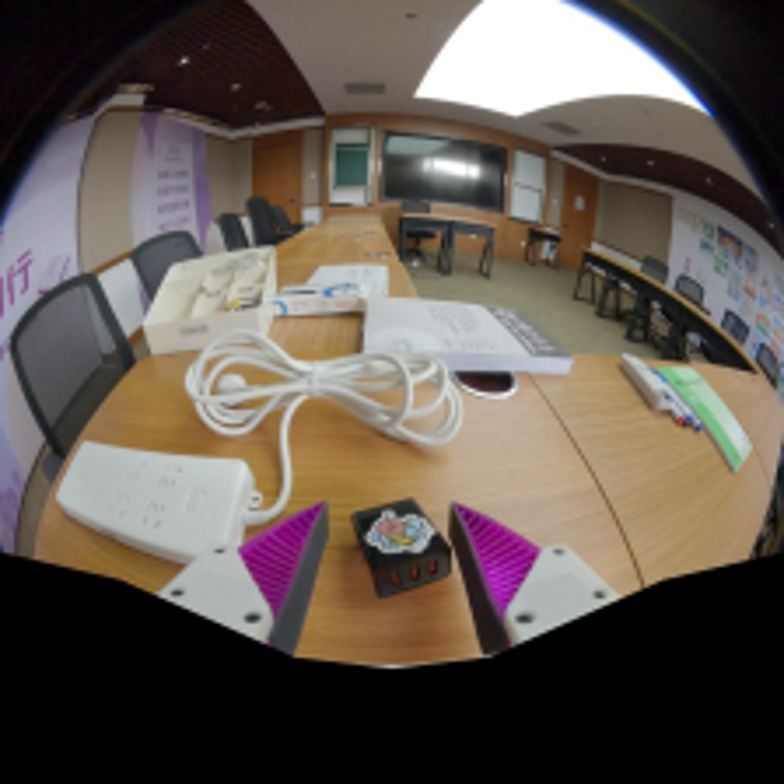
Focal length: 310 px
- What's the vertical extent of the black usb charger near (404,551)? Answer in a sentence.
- The black usb charger near (404,551) rises 38 millimeters from the tabletop.
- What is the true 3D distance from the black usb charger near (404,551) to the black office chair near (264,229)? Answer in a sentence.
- In the real scene, the black usb charger near (404,551) and the black office chair near (264,229) are separated by 2512 millimeters, point to point.
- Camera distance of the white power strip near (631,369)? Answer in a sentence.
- The z-distance from the camera to the white power strip near (631,369) is 378 millimeters.
